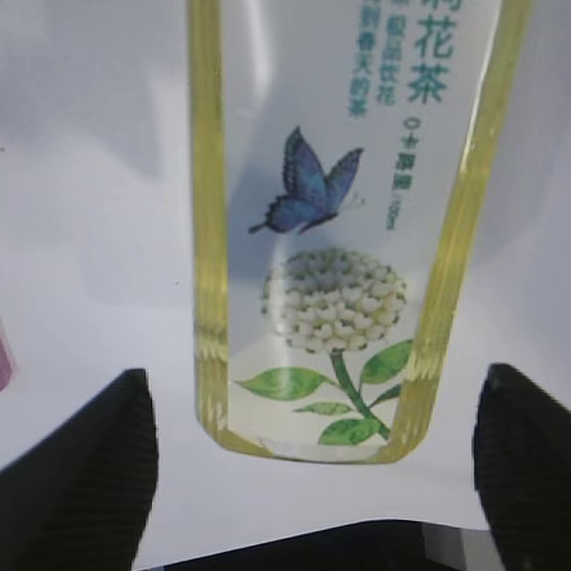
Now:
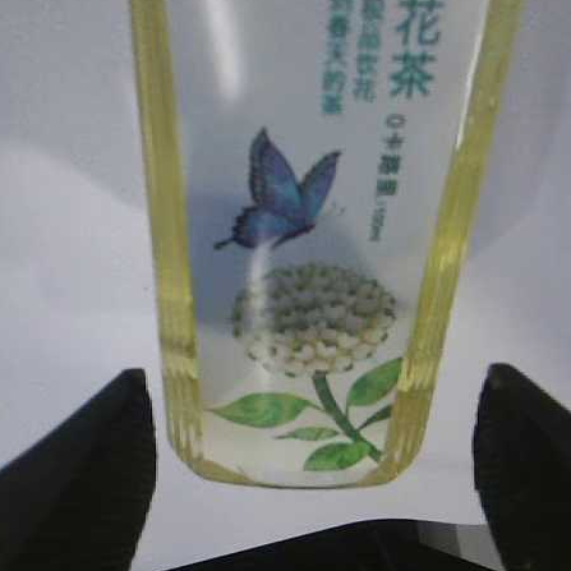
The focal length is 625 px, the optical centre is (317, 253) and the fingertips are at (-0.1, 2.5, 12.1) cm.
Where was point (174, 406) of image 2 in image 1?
[204, 386]
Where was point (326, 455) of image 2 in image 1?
[339, 430]
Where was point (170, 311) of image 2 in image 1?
[206, 299]
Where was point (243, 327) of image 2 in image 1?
[270, 305]
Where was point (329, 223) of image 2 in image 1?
[350, 212]
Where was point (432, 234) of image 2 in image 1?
[441, 227]
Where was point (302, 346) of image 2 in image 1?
[321, 325]
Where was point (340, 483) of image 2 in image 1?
[351, 459]
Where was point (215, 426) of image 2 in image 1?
[240, 398]
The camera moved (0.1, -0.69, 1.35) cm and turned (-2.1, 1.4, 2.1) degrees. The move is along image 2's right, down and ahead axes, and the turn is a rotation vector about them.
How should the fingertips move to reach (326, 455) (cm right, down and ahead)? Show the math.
In image 1: (339, 430)
Lens distortion: small
Corrected for the turn = (339, 430) rotated by (2.1, -1.4, -2.1) degrees = (330, 405)
Shift in y = 405 − 455 = -50 px
Pixels from centre = 405 − 253 = 152 px
Depth = (focal length × move down − pixels from centre × move ahead) / shift = (625 × (-0.69) − 152 × 1.35) / (-50) = (-431.25 − 205.2) / (-50) = -636.45 / (-50) = 12.7 cm
Right of the camera = (x − centre x) × depth / focal length = (326 − 317) × 12.7 / 625 = 0.2 cm
Down from the camera = (y − centre y) × depth / focal length = (455 − 253) × 12.7 / 625 = 4.1 cm
Offset = (right, down, depth) − fingertips = (0.2, 4.1, 12.7) − (-0.1, 2.5, 12.1) = (0.3, 1.6, 0.6) cm
Between the fingers? maybe
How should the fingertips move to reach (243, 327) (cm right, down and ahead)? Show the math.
In image 1: (270, 305)
Lens distortion: small
Corrected for the turn = (270, 305) rotated by (2.1, -1.4, -2.1) degrees = (256, 284)
Shift in y = 284 − 327 = -43 px
Pixels from centre = 284 − 253 = 31 px
Depth = (focal length × move down − pixels from centre × move ahead) / shift = (625 × (-0.69) − 31 × 1.35) / (-43) = (-431.25 − 41.85) / (-43) = -473.1 / (-43) = 11.0 cm
Right of the camera = (x − centre x) × depth / focal length = (243 − 317) × 11.0 / 625 = -1.3 cm
Down from the camera = (y − centre y) × depth / focal length = (327 − 253) × 11.0 / 625 = 1.3 cm
Offset = (right, down, depth) − fingertips = (-1.3, 1.3, 11.0) − (-0.1, 2.5, 12.1) = (-1.2, -1.2, -1.1) cm
Between the fingers? maybe
